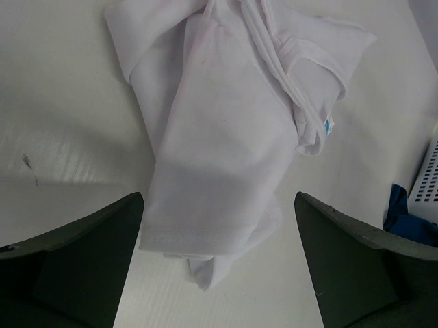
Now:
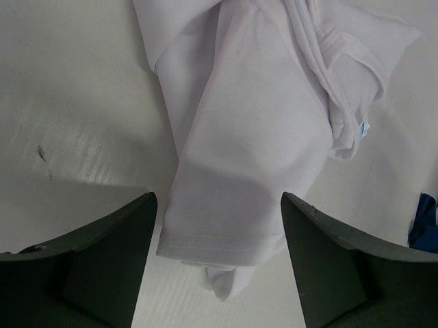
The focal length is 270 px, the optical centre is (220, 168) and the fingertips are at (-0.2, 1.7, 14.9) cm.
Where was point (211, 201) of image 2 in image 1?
[188, 197]
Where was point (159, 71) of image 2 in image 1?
[133, 82]
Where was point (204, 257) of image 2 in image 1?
[183, 248]
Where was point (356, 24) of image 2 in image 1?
[315, 32]
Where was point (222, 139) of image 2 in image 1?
[194, 140]
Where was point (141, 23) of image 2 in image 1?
[114, 40]
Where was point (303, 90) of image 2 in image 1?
[266, 93]
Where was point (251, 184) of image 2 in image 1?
[225, 179]
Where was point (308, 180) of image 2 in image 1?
[277, 175]
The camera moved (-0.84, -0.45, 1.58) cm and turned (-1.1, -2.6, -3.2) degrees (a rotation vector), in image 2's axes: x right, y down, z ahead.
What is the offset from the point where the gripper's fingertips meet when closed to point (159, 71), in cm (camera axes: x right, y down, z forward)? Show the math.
Same point in image 1: (133, 82)
Lens distortion: small
With the camera's turn undone = (133, 82) rotated by (1.1, 2.6, 3.2) degrees = (151, 73)
Disparity in x = 151 - 159 = -8 px, too small to triangulate
Estimated depth ≈ 14.3 cm
Right of the camera = (x - centre x) × depth / focal length = (159 - 220) × 14.3 / 270 = -3.2 cm
Down from the camera = (y - centre y) × depth / focal length = (71 - 168) × 14.3 / 270 = -5.1 cm
From the fingertips = (right, down, depth) - fingertips = (-3.2, -5.1, 14.3) - (-0.2, 1.7, 14.9) = (-3.0, -6.8, -0.6) cm
Would closing now pinch that exact spot? no
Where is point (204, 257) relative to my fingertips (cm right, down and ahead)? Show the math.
Same point in image 1: (183, 248)
Lens distortion: small
With the camera's turn undone = (183, 248) rotated by (1.1, 2.6, 3.2) degrees = (191, 240)
Disparity in y = 240 - 257 = -17 px
Pixels from centre = 240 - 168 = 72 px
Depth = (focal length × move down - pixels from centre × move ahead) / disparity = (270 × (-0.45) - 72 × 1.58) / (-17) = (-121.5 - 113.76) / (-17) = -235.26 / (-17) = 13.8 cm
Right of the camera = (x - centre x) × depth / focal length = (204 - 220) × 13.8 / 270 = -0.8 cm
Down from the camera = (y - centre y) × depth / focal length = (257 - 168) × 13.8 / 270 = 4.5 cm
From the fingertips = (right, down, depth) - fingertips = (-0.8, 4.5, 13.8) - (-0.2, 1.7, 14.9) = (-0.6, 2.8, -1.1) cm
Would closing now pinch that exact spot? maybe
